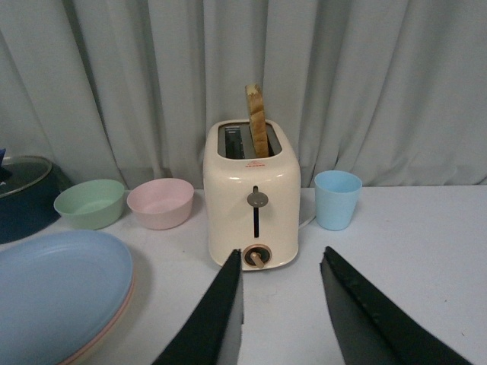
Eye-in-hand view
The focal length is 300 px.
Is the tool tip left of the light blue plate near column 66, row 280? No
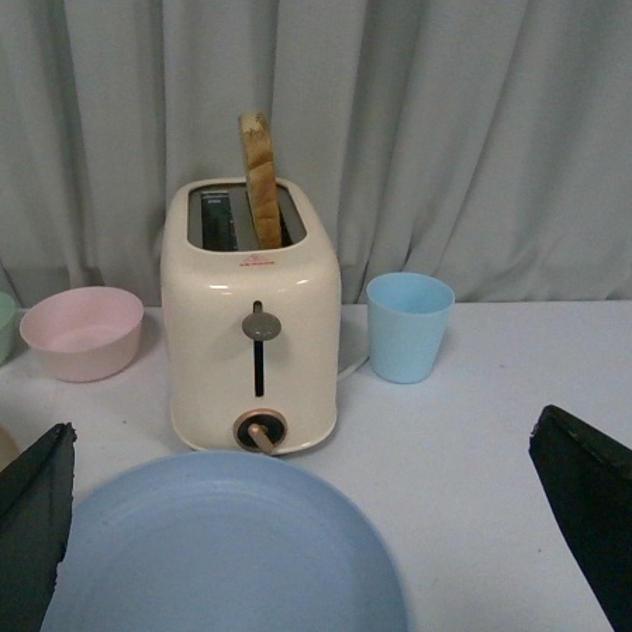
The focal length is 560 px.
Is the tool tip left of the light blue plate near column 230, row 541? No
